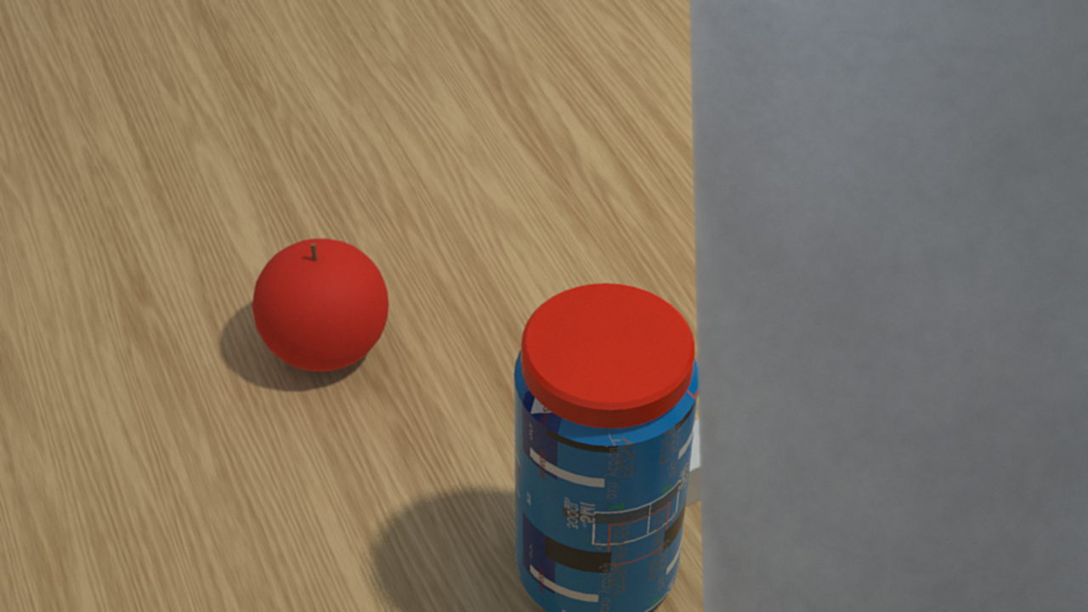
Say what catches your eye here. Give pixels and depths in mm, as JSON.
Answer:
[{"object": "jar", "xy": [603, 448], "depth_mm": 637}]

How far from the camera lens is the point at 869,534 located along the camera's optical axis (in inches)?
8.48

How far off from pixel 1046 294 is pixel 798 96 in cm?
3.7

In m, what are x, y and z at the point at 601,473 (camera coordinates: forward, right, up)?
(0.648, 0.023, -0.067)

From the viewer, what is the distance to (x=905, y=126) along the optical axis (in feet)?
0.581

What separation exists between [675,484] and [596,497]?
0.037m

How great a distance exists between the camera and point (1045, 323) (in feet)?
0.623

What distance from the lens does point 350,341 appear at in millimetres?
807

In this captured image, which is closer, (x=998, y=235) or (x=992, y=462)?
(x=998, y=235)

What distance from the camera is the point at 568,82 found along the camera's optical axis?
3.324ft

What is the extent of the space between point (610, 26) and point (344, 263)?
327 millimetres

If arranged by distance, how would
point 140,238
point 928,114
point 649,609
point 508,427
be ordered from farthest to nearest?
point 140,238, point 508,427, point 649,609, point 928,114

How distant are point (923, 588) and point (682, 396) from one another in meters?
0.426

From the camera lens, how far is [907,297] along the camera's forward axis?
0.190 meters

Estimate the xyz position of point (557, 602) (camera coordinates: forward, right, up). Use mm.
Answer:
(721, 6, -132)

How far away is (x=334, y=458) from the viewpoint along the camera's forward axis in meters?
0.800

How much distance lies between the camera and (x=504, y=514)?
0.777 m

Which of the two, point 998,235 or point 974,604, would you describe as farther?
point 974,604
